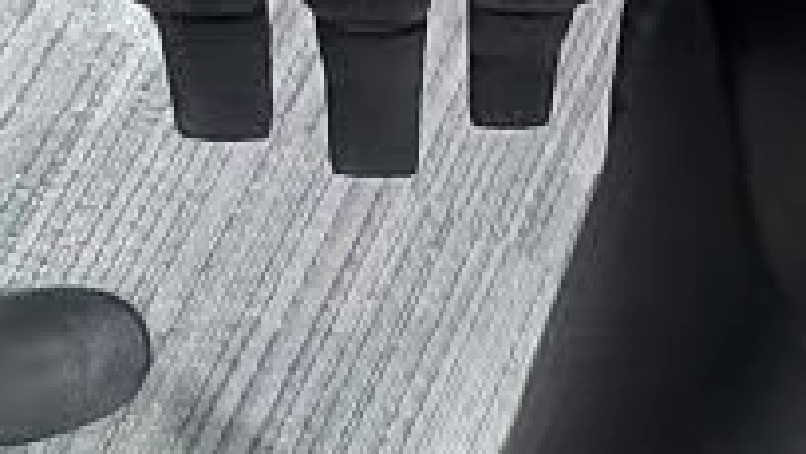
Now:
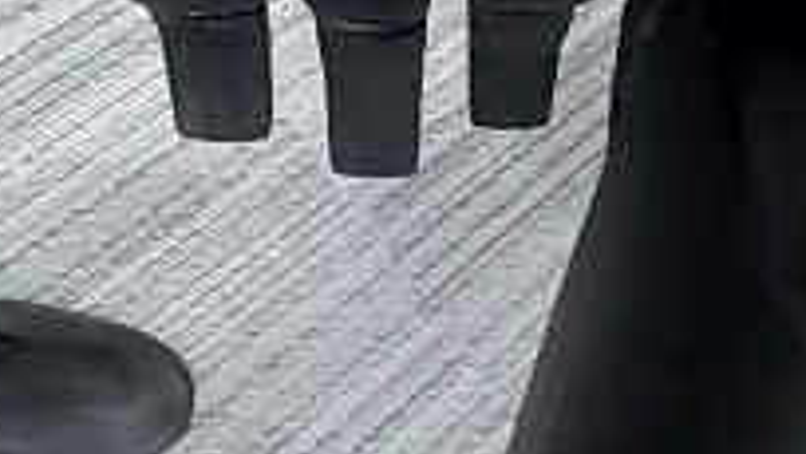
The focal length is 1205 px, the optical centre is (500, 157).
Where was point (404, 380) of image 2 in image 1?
[352, 229]
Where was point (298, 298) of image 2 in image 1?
[215, 195]
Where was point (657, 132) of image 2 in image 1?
on the gripper
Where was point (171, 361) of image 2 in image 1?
[117, 301]
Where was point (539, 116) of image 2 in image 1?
on the gripper
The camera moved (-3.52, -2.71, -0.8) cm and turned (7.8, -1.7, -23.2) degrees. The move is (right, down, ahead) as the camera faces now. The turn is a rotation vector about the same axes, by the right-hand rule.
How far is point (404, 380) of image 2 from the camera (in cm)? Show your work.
Match in image 1: (352, 229)
Lens distortion: small
Without the rotation = (352, 229) rotated by (-7.8, 1.7, 23.2) degrees = (336, 333)
Disparity in x = 336 − 404 = -68 px
Pixels from centre = 336 − 500 = -164 px
Depth = (focal length × move right − pixels from centre × move ahead) ÷ disparity = (1205 × (-3.52) − (-164) × (-0.8)) ÷ (-68) = (-4241.6 − 131.2) ÷ (-68) = -4372.8 ÷ (-68) = 64.3 cm
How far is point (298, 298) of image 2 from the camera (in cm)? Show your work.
Match in image 1: (215, 195)
Lens distortion: small
Without the rotation = (215, 195) rotated by (-7.8, 1.7, 23.2) degrees = (225, 246)
Disparity in x = 225 − 298 = -73 px
Pixels from centre = 225 − 500 = -275 px
Depth = (focal length × move right − pixels from centre × move ahead) ÷ disparity = (1205 × (-3.52) − (-275) × (-0.8)) ÷ (-73) = (-4241.6 − 220) ÷ (-73) = -4461.6 ÷ (-73) = 61.1 cm
